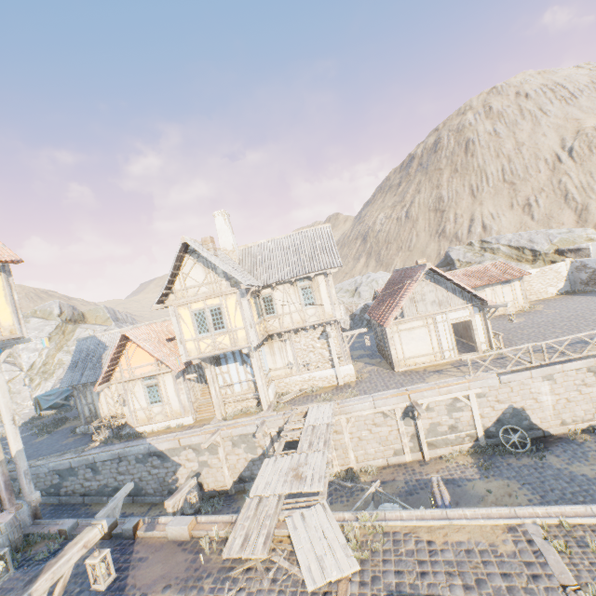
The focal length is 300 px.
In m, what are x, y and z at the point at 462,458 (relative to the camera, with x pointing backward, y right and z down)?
(-14.11, 7.78, 7.61)

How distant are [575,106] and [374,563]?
93340 millimetres

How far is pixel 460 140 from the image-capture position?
249ft

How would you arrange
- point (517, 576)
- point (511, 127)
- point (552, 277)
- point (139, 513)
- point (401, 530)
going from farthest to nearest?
point (511, 127) > point (552, 277) > point (139, 513) > point (401, 530) > point (517, 576)

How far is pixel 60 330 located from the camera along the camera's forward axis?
4016 centimetres

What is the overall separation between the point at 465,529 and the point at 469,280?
23917 mm

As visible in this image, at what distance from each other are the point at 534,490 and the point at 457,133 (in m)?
90.2

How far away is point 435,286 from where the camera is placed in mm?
17734

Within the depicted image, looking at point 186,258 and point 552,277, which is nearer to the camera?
point 186,258

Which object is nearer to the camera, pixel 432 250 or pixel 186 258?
pixel 186 258

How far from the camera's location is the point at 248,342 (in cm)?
1527

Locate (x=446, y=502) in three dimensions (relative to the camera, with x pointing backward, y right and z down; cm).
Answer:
(-805, 401, 552)

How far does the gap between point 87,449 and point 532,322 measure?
30.2 metres

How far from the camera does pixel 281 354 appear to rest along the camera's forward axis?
62.2 ft

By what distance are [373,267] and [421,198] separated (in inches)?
830

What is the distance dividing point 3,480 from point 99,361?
451 inches

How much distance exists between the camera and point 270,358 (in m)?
19.0

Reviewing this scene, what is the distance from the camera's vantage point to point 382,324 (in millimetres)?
18234

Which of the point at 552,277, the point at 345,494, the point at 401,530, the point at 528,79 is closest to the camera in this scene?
the point at 401,530

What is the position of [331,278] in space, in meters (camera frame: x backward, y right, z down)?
(-17.98, 2.00, -1.15)

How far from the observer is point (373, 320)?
22266 millimetres

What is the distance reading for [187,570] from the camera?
7551mm

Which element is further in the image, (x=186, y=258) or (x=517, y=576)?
(x=186, y=258)
